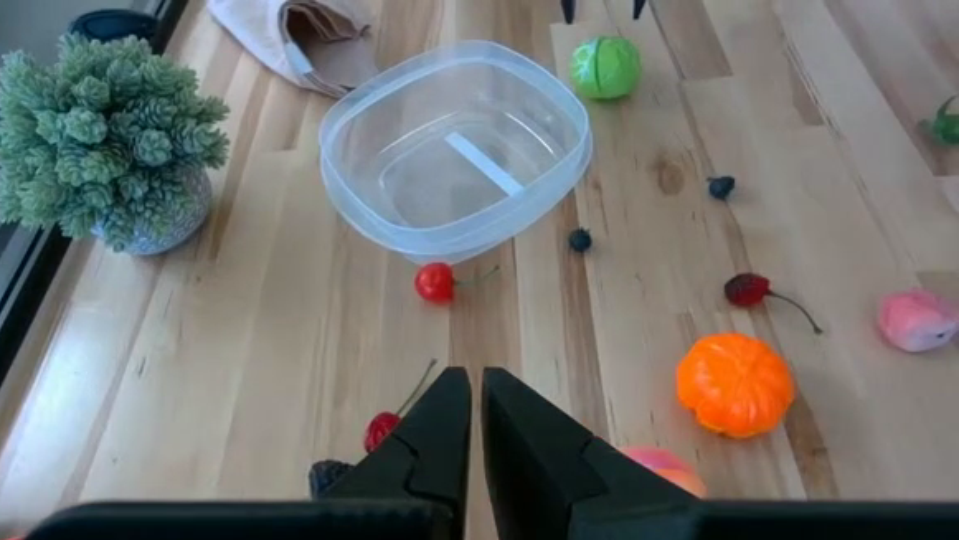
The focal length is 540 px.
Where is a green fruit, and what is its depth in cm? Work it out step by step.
Pixel: (604, 60)
Edge pixels: (571, 67), (641, 67)
Apparent span = 641 - 571 = 70 px
Actual span ≈ 5.1 cm
Depth = focal length · actual span / apparent span = 540 · 5.1 / 70 = 39.3 cm
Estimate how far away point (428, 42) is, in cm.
50.9
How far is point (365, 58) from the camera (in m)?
0.507
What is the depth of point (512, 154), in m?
0.407
